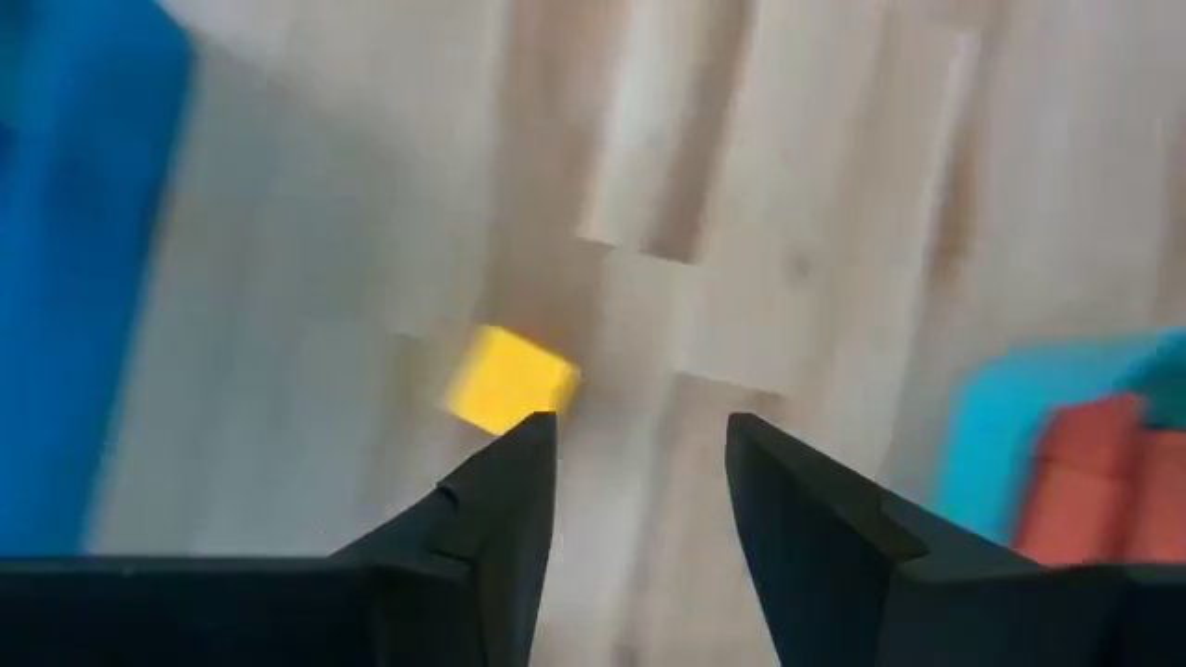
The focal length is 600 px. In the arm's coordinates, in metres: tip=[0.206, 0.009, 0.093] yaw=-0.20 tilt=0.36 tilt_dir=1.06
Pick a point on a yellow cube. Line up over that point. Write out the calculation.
Yellow cube: at (516, 380)
Spot straight below the gripper: (591, 387)
Error right in the image ≈ -0.026 m
Error up in the image ≈ 0.005 m
Image right, in the arm's axes = (cos(yaw), sin(yaw)) = (cos(-0.20), sin(-0.20)) = (0.980, -0.199)
Image up, in the arm's axes = (-sin(yaw), cos(yaw)) = (0.199, 0.980)
Move = error right × image right + error up × image up = -0.026 × (0.980, -0.199) + 0.005 × (0.199, 0.980) = (-0.024, 0.010) m
Target = tip + move = (0.206, 0.009) + (-0.024, 0.010) = (0.182, 0.019) m
Length of the move = √((-0.024)² + 0.010²) = 0.026 m
Lined up before moving (within 0.02 m)? 0.026 ≥ 0.02, so no
